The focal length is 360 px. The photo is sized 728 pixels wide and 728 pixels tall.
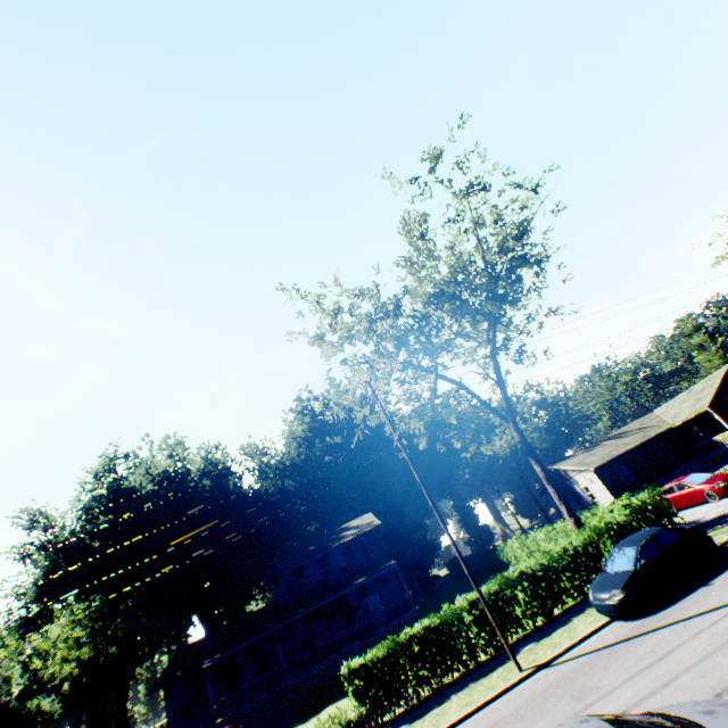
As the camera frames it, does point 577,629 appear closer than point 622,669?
No

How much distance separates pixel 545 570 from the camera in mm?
16375

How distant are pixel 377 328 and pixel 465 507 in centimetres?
6437

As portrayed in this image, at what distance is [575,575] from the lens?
53.4 ft

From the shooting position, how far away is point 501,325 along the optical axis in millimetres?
24797

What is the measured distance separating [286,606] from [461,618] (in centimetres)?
2188

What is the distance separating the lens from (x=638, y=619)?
11508 mm

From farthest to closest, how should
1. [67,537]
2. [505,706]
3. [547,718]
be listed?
[67,537]
[505,706]
[547,718]

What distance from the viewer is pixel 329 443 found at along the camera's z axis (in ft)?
180

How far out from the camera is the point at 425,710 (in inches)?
511

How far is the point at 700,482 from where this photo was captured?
21.1m

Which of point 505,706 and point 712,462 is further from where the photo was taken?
point 712,462

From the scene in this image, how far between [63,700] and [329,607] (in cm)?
6996

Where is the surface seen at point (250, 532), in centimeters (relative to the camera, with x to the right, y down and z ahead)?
(-1339, 1998, 4306)

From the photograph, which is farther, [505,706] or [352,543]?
[352,543]

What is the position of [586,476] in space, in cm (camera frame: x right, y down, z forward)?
(2155, 1086, 3528)

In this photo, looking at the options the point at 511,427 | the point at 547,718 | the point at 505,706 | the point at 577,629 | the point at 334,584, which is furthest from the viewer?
the point at 334,584

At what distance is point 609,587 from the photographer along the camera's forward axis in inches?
486

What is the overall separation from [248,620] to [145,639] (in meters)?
52.5

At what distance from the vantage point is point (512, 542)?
1385 inches

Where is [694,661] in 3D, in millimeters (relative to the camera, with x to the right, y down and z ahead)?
(7348, 6614, 8094)

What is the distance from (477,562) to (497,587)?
33387mm

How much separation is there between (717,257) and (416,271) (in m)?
42.8
